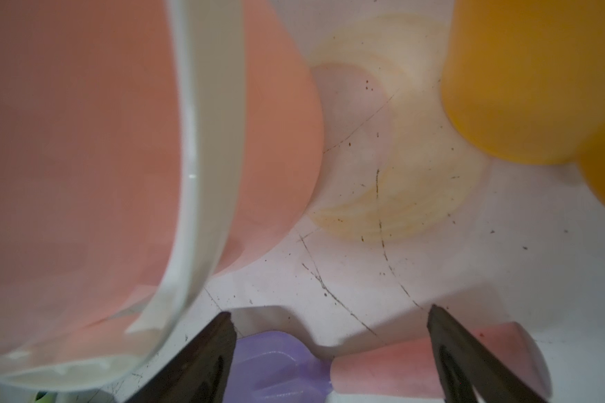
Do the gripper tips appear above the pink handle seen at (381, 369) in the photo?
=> Yes.
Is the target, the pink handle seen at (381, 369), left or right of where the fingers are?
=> Right.
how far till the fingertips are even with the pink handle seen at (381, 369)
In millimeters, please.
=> Approximately 8 millimeters.
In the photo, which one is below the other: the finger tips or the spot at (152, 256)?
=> The finger tips.
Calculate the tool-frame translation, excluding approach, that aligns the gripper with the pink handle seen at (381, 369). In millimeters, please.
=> Right by 27 millimeters, then down by 45 millimeters.
